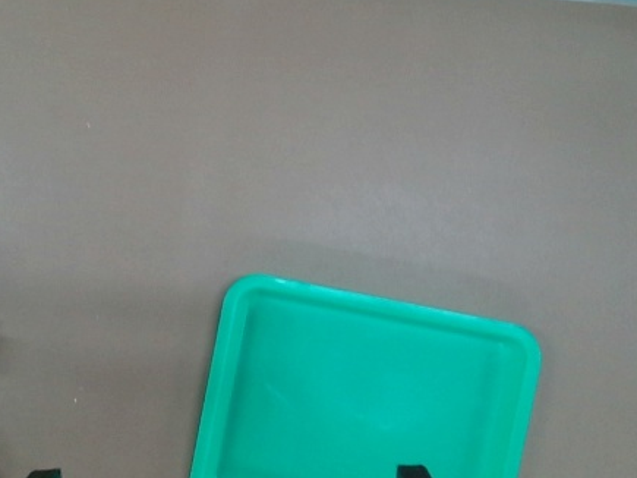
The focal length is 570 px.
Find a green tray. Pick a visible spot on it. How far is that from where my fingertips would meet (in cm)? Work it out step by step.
Where the fingertips would meet: pixel (229, 477), depth ≈ 16.4 cm
Green tray: pixel (337, 386), depth ≈ 61.7 cm
Ahead = object depth − fingertip depth = 61.7 − 16.4 = 45.3 cm
Right of the fingertips ≈ 8.7 cm
Down from the fingertips ≈ 6.6 cm
Straight-line distance = √(ahead² + right² + down²) = √(45.3² + 8.7² + 6.6²) = 46.6 cm
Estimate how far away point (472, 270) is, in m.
0.604
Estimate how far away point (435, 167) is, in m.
0.605
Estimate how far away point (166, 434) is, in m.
0.631
